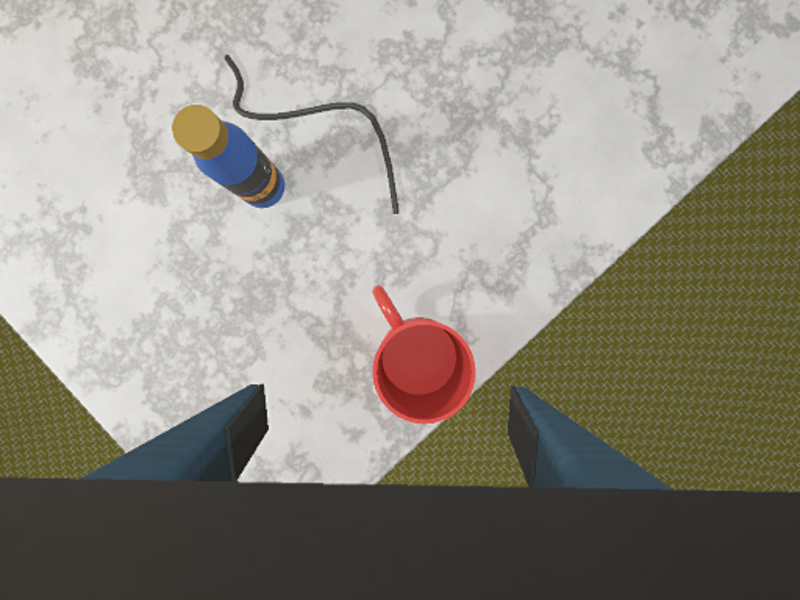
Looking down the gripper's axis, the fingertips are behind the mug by 21.6 cm.
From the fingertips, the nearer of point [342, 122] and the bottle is the bottle.
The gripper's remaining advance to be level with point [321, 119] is 27.9 cm.
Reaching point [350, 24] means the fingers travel 5.2 cm left, 22.3 cm up and 30.5 cm forward.
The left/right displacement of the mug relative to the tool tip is 1.6 cm right.
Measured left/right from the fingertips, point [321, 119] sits 7.8 cm left.
